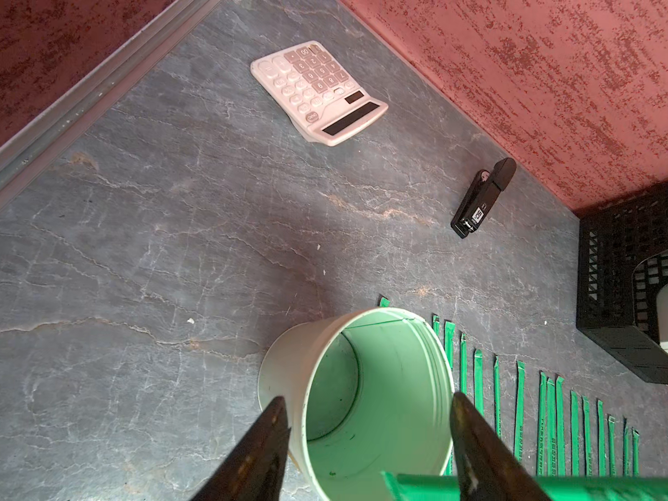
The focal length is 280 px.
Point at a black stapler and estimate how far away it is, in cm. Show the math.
Pixel: (489, 183)
Edge pixels: (456, 232), (506, 158)
Apparent size = √((506 − 456)² + (232 − 158)²) = 89 px
Actual size ≈ 14.8 cm
Distance from the camera = focal length × actual size / apparent size = 280 × 14.8 / 89 = 46.6 cm
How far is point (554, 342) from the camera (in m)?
0.499
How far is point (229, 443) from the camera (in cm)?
24.9
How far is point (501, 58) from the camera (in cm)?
47.5
